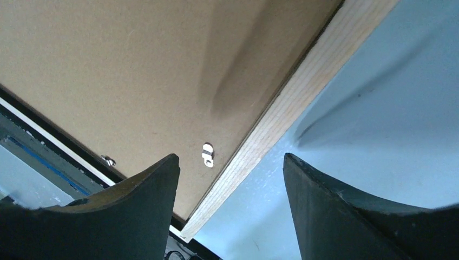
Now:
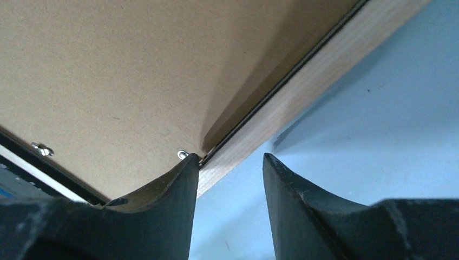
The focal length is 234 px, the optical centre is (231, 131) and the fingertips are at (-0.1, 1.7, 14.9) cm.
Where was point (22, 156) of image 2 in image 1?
[94, 165]
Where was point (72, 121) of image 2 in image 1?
[125, 137]
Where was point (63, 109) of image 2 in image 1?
[118, 128]
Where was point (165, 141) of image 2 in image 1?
[193, 151]
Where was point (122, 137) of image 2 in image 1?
[160, 148]
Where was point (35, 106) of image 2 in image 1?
[100, 127]
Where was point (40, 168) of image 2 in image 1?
[106, 174]
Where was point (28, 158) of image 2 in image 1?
[98, 167]
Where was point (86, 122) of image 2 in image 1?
[134, 137]
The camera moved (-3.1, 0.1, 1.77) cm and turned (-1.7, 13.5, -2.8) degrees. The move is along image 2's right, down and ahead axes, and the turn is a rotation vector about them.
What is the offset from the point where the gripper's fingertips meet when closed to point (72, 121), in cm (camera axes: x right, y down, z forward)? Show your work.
Match in image 1: (125, 137)
Lens distortion: small
Without the rotation = (125, 137) rotated by (1.7, -13.5, 2.8) degrees = (49, 123)
Shift in x = 49 - 72 = -23 px
Pixels from centre = 49 - 231 = -182 px
Depth = (focal length · move right - pixels from centre · move ahead) / shift = (234 · (-3.1) - (-182) · 1.77) / (-23) = (-725.4 - (-322.14)) / (-23) = -403.26 / (-23) = 17.5 cm
Right of the camera = (x - centre x) · depth / focal length = (72 - 231) · 17.5 / 234 = -11.9 cm
Down from the camera = (y - centre y) · depth / focal length = (121 - 131) · 17.5 / 234 = -0.7 cm
Offset = (right, down, depth) - fingertips = (-11.9, -0.7, 17.5) - (-0.1, 1.7, 14.9) = (-11.8, -2.4, 2.6) cm
Between the fingers? no
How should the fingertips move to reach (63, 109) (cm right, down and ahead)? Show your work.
Match in image 1: (118, 128)
Lens distortion: small
Without the rotation = (118, 128) rotated by (1.7, -13.5, 2.8) degrees = (40, 112)
Shift in x = 40 - 63 = -23 px
Pixels from centre = 40 - 231 = -191 px
Depth = (focal length · move right - pixels from centre · move ahead) / shift = (234 · (-3.1) - (-191) · 1.77) / (-23) = (-725.4 - (-338.07)) / (-23) = -387.33 / (-23) = 16.8 cm
Right of the camera = (x - centre x) · depth / focal length = (63 - 231) · 16.8 / 234 = -12.1 cm
Down from the camera = (y - centre y) · depth / focal length = (109 - 131) · 16.8 / 234 = -1.6 cm
Offset = (right, down, depth) - fingertips = (-12.1, -1.6, 16.8) - (-0.1, 1.7, 14.9) = (-12.0, -3.3, 1.9) cm
Between the fingers? no
